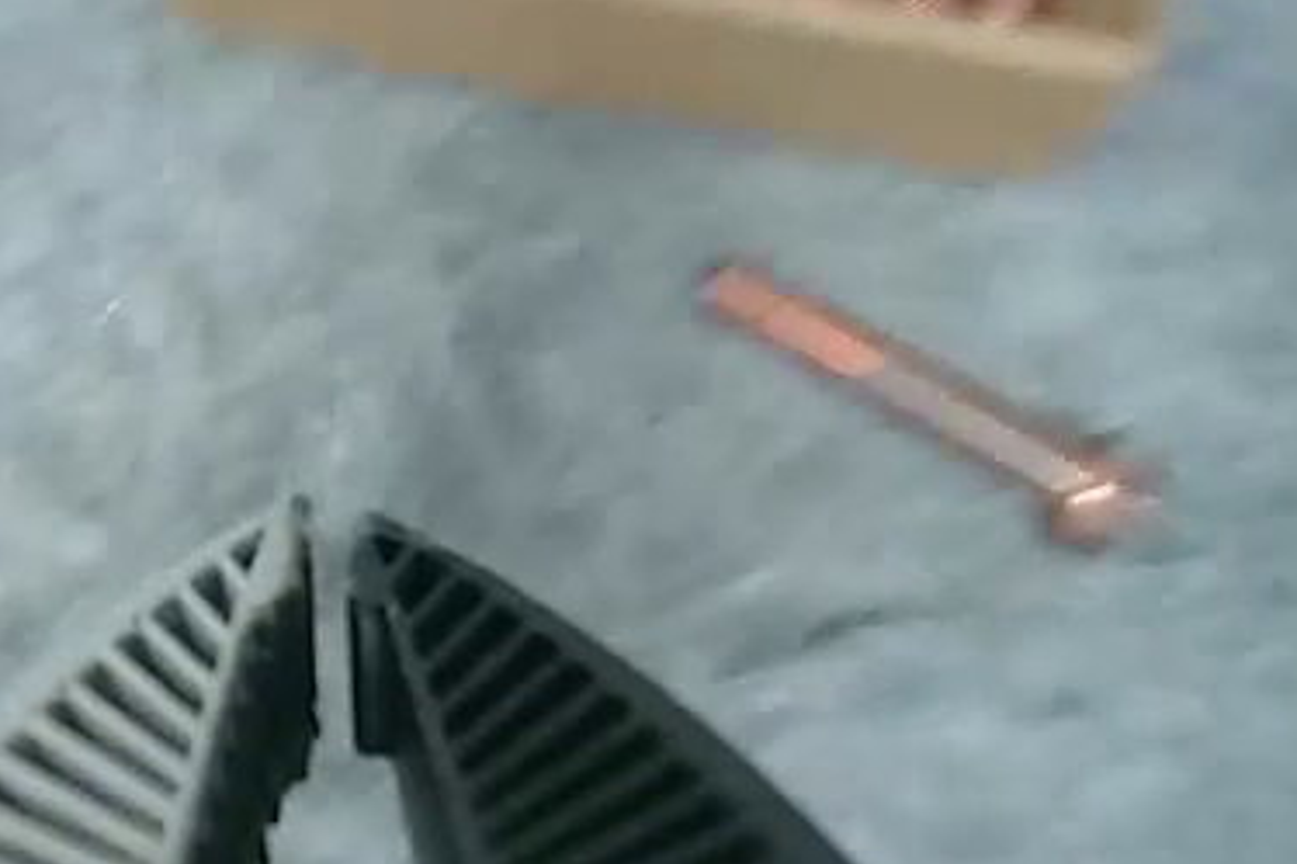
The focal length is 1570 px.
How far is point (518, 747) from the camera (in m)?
0.103
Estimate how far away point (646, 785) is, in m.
0.098
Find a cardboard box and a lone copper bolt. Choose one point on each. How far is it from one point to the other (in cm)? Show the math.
Cardboard box: at (431, 15), depth ≈ 22.9 cm
Lone copper bolt: at (920, 407), depth ≈ 22.8 cm
Difference across the image ≈ 9.1 cm
Depth difference = 22.9 - 22.8 = 0.1 cm
Distance = √(difference across the image² + depth difference²) = √(9.1² + 0.1²) = 9.1 cm
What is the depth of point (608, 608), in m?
0.219
